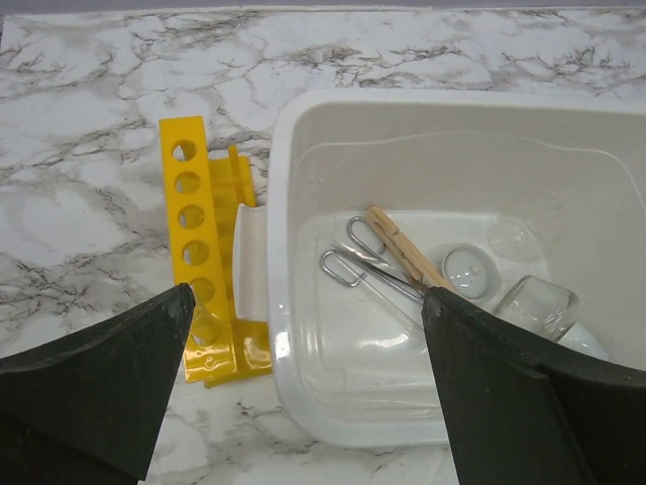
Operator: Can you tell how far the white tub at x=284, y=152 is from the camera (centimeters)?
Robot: 25.9 centimeters.
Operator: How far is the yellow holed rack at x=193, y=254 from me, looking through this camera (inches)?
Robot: 12.7 inches.
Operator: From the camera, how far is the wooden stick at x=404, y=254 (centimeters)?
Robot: 41.0 centimeters.
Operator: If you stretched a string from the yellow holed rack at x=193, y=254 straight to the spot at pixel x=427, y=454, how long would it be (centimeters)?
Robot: 28.4 centimeters.
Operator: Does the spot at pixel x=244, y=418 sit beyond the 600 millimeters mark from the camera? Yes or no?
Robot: No.
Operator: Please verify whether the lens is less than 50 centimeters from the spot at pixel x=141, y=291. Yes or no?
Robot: Yes.
